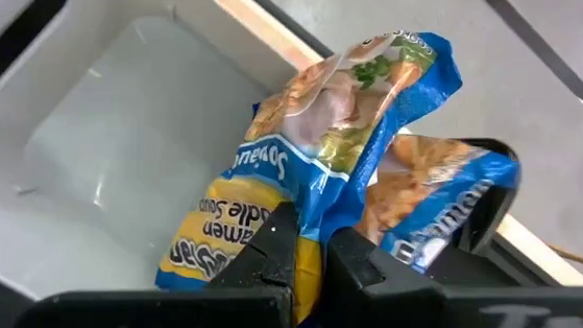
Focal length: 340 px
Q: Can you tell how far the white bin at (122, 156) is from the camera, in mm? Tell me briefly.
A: Close to 187 millimeters.
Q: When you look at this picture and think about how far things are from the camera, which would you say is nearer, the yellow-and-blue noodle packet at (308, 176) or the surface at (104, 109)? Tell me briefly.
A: The yellow-and-blue noodle packet at (308, 176) is nearer.
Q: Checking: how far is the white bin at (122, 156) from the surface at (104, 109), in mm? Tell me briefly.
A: It's about 28 millimeters.
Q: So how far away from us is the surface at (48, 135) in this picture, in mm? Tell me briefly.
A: Depth: 177 millimeters.
